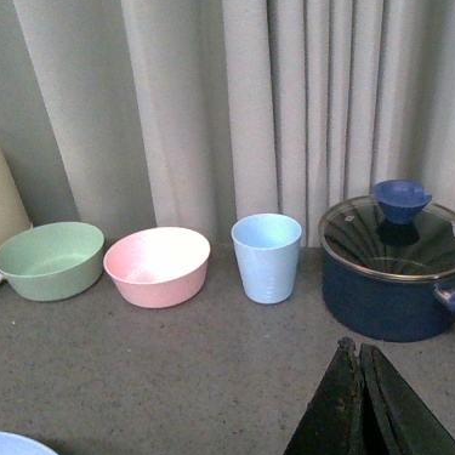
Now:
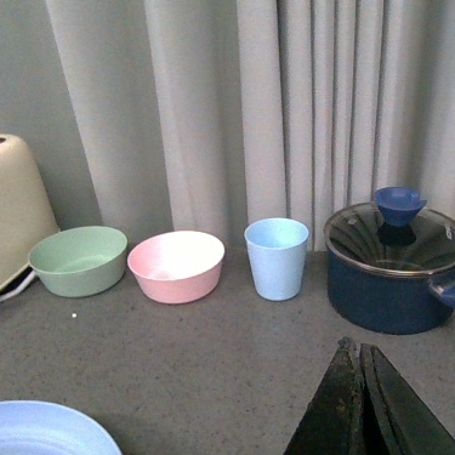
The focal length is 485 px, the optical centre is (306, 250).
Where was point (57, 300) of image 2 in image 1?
[27, 304]
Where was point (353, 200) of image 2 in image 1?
[350, 193]
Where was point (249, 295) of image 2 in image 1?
[237, 297]
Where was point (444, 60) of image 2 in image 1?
[451, 39]
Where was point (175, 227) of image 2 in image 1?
[157, 221]
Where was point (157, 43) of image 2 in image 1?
[132, 19]
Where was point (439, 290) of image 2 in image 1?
[446, 296]
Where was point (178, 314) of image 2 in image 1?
[160, 320]
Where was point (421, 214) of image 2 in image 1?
[425, 209]
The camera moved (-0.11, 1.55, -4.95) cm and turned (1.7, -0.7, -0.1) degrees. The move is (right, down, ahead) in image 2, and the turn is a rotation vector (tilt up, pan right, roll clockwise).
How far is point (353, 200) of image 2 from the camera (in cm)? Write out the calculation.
Match in image 1: (350, 193)
Lens distortion: small
Without the rotation = (350, 193) rotated by (-1.7, 0.7, 0.1) degrees = (356, 208)
Disparity in y = 208 − 200 = 8 px, too small to triangulate
Estimated depth ≈ 66.1 cm
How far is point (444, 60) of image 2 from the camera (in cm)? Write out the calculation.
Match in image 1: (451, 39)
Lens distortion: small
Without the rotation = (451, 39) rotated by (-1.7, 0.7, 0.1) degrees = (456, 55)
Disparity in x = 456 − 444 = 12 px
Pixels from centre = 456 − 306 = 150 px
Depth = (focal length × move right − pixels from centre × move ahead) / disparity = (485 × (-0.11) − 150 × (-4.95)) / 12 = (-53.35 − (-742.5)) / 12 = 689.15 / 12 = 57.4 cm
